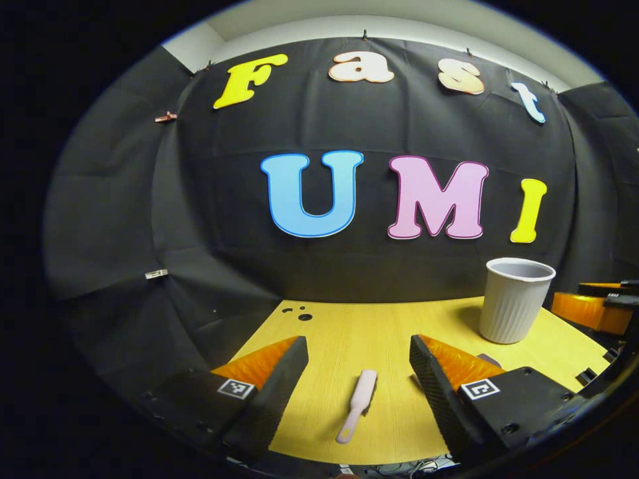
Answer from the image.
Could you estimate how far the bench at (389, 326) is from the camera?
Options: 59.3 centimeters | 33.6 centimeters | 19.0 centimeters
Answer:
59.3 centimeters
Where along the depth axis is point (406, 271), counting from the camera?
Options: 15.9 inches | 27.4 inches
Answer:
27.4 inches
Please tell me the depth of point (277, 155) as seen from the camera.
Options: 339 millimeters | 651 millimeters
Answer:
651 millimeters
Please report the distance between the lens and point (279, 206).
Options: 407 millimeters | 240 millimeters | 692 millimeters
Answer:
692 millimeters
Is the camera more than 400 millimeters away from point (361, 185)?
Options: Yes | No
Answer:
Yes
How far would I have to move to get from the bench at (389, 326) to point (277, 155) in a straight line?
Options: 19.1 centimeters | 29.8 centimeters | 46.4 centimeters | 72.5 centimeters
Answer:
72.5 centimeters
